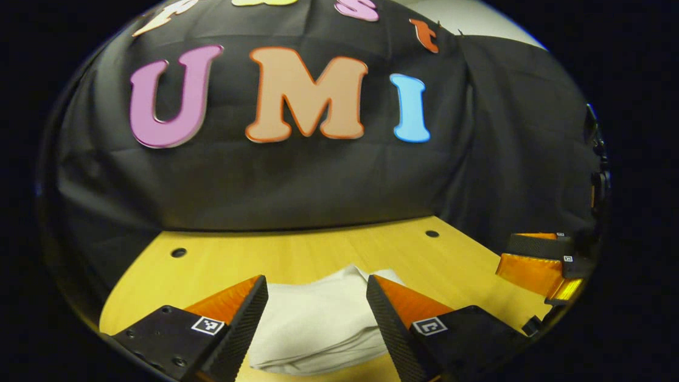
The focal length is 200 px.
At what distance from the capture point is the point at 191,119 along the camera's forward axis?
33.8 centimetres

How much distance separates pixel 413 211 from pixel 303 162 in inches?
18.53

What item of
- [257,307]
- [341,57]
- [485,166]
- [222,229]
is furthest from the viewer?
[485,166]

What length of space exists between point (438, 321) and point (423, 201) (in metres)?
0.708

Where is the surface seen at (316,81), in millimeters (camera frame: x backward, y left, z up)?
(-432, 53, 327)

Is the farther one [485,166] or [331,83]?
[485,166]

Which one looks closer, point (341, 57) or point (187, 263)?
point (187, 263)

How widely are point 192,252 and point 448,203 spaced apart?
0.969m

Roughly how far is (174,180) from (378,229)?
0.665 metres

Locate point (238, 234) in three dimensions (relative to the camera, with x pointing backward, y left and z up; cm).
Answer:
(-54.4, 31.7, -15.6)

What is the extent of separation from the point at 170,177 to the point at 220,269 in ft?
1.017

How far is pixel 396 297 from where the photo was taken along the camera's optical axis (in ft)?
0.337

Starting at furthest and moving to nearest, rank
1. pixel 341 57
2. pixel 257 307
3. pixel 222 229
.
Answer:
pixel 222 229 > pixel 341 57 > pixel 257 307

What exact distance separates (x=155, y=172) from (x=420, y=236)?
85.2 cm

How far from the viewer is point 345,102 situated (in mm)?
484

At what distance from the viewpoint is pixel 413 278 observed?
15.99 inches

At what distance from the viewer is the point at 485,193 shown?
76.0 cm

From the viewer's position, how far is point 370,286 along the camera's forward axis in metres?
0.135

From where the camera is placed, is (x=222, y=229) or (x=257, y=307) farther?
(x=222, y=229)

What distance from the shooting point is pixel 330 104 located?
47.0 cm

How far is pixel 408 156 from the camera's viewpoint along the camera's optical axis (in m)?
0.614

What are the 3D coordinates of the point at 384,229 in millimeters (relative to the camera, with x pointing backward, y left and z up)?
(-657, -160, -152)

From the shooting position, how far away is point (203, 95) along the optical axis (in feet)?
1.065
